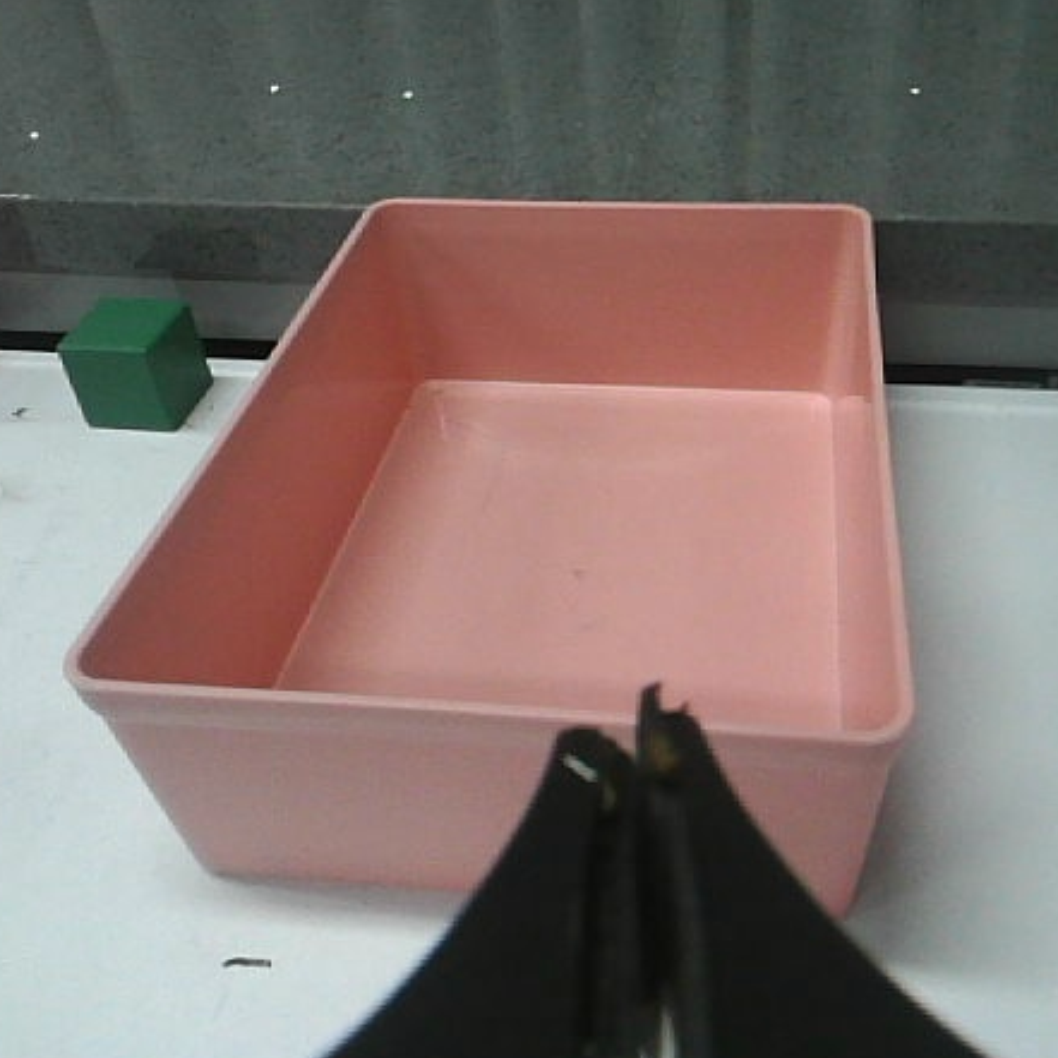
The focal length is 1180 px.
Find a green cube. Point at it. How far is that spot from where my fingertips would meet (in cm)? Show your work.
Where the fingertips would meet: at (639, 814), depth ≈ 11.7 cm
Green cube: at (133, 361), depth ≈ 58.4 cm
Ahead = object depth − fingertip depth = 58.4 − 11.7 = 46.7 cm
Right of the fingertips ≈ -23.7 cm
Down from the fingertips ≈ -9.5 cm
Distance = √(ahead² + right² + down²) = √(46.7² + (-23.7)² + (-9.5)²) = 53.2 cm
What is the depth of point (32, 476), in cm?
58.8
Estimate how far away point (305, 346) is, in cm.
49.0
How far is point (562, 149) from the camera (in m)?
0.637
